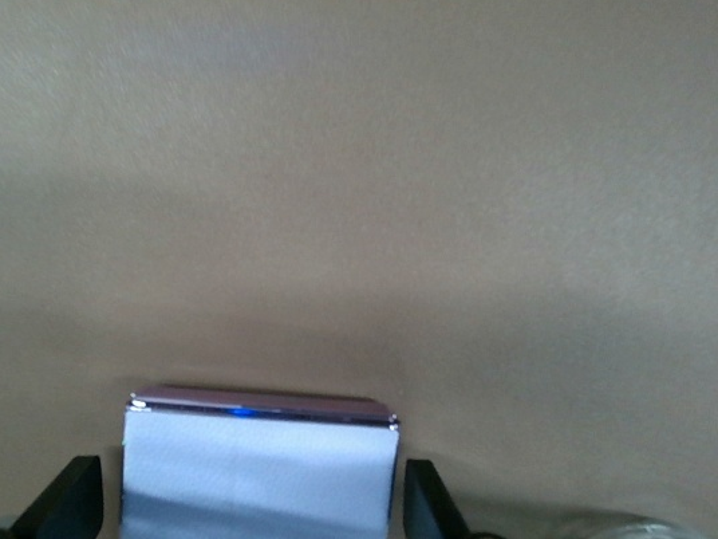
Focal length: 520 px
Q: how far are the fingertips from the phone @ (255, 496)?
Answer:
23 mm
